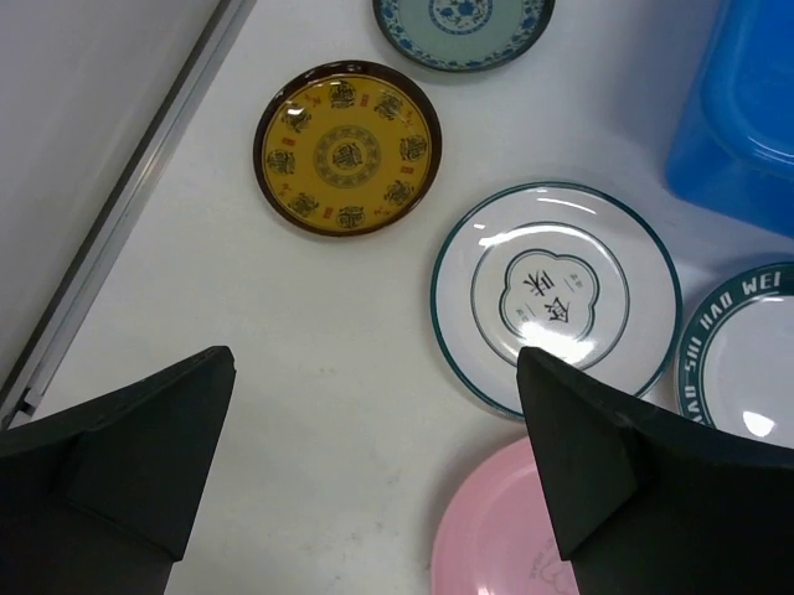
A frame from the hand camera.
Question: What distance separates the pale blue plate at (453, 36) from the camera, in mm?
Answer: around 405 mm

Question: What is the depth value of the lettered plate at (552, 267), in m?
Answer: around 0.369 m

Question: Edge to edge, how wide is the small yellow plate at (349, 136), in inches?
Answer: around 5.8 in

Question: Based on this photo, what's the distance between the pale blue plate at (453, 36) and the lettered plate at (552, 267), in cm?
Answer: around 21.2 cm

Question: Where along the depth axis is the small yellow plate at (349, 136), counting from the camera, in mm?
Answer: around 394 mm

